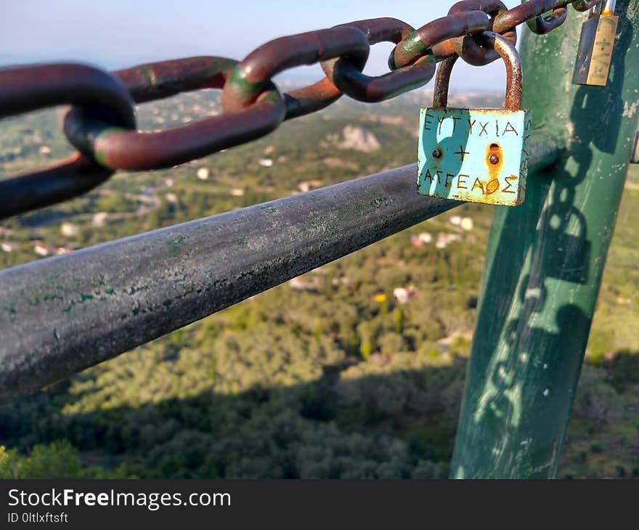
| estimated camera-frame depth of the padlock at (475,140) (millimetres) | 319 |
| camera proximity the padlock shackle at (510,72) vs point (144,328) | point (144,328) |
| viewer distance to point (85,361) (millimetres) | 215 |
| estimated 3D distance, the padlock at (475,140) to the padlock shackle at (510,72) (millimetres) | 28 |
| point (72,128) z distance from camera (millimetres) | 203 |
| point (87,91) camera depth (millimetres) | 197 |
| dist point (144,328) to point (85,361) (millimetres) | 17 |
